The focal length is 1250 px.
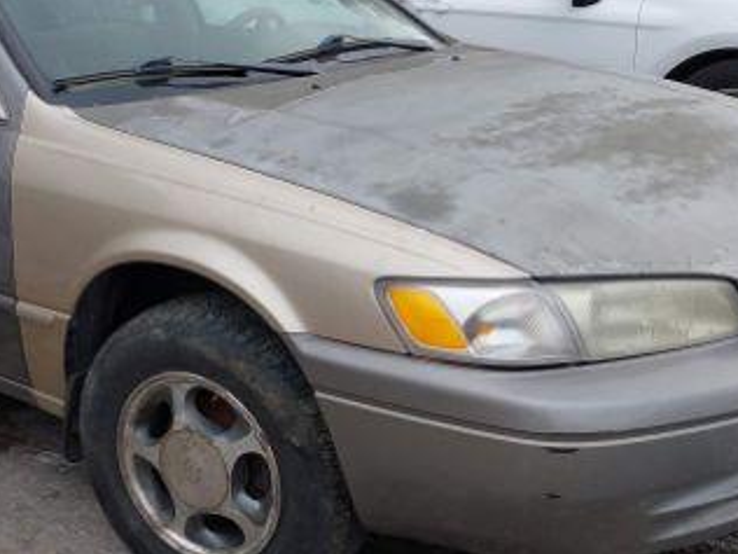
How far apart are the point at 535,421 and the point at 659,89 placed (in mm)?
1606

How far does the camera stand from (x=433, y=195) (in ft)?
8.71

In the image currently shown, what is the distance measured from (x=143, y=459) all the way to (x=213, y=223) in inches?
25.0

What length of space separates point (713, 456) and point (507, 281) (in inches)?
20.6

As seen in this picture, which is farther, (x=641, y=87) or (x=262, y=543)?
(x=641, y=87)

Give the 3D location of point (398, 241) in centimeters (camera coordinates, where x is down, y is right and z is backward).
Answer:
(-7, 6, -251)

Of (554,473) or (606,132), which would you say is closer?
(554,473)

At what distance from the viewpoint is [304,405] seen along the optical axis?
2613 mm

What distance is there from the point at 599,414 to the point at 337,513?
0.61 m

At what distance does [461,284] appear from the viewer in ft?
8.00

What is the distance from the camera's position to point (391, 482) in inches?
99.7

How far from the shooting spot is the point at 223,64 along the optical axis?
343 centimetres

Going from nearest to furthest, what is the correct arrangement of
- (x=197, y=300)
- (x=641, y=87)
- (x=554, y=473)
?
(x=554, y=473)
(x=197, y=300)
(x=641, y=87)

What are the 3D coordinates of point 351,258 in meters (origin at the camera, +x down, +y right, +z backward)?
(-0.04, -0.04, -2.51)

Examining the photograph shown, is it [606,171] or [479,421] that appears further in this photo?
[606,171]

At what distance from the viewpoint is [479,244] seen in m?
2.50

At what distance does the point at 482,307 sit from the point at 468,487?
351 millimetres

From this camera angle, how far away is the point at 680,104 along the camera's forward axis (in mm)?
3489

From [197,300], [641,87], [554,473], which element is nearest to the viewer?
[554,473]

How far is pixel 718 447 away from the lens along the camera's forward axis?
2.50 m

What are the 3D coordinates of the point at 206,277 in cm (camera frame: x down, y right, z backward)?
(0, -36, -271)

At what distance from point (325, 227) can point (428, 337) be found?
0.32 metres

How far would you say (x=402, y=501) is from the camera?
2544mm
